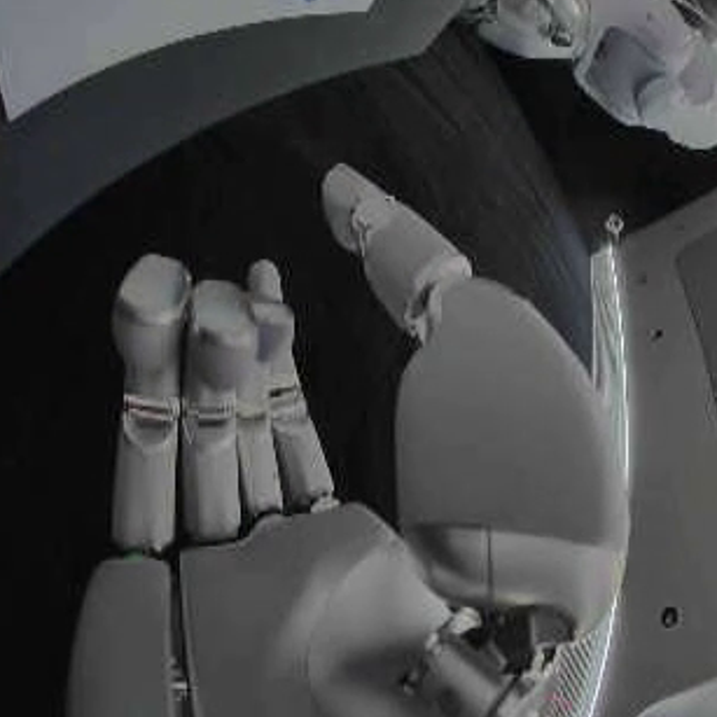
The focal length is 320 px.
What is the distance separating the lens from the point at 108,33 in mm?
103

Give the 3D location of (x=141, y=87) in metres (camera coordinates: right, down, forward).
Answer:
(-0.163, -0.162, 0.165)

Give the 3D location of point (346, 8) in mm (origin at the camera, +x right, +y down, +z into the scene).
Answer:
(-8, -321, 272)

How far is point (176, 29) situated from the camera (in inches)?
5.61

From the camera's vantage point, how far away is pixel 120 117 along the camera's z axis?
17.0 centimetres

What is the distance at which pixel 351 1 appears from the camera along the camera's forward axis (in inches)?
10.38

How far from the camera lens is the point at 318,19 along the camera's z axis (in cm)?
27.1

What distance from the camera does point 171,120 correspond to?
226 mm

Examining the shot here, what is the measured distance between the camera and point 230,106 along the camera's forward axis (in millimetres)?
288

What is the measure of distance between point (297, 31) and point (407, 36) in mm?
377

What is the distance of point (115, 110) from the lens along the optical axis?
0.16 m

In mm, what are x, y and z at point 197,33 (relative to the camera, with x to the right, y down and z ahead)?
(-116, -189, 161)

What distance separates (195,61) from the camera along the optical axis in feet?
0.63
